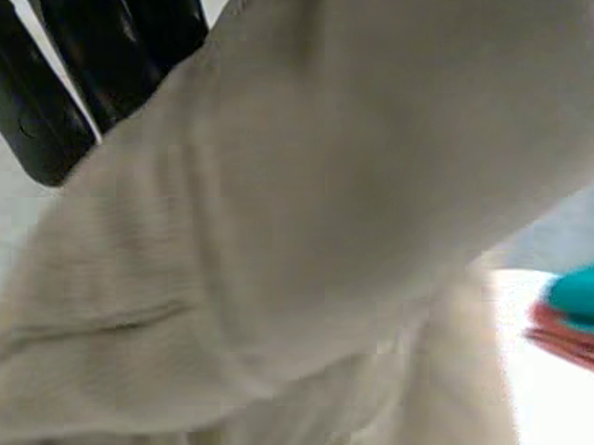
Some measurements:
Q1. Compute the norm of the vector from the surface at (17, 167) to the surface at (537, 253).
A1. 79.4 cm

Q2. Of the surface at (17, 167) and the surface at (585, 211), which one is farther from the camera?
A2. the surface at (585, 211)

Q3. Looking at this photo, would you say the surface at (537, 253) is nearer to the camera than the surface at (560, 422)? Answer yes or no.
A3. no

Q4. Please tell me the depth of the surface at (2, 145) as seen from the camera.
A4. 62.3 cm

Q5. What is the distance between the surface at (2, 145) and the surface at (560, 422), measured point to point?
A5. 58.6 cm

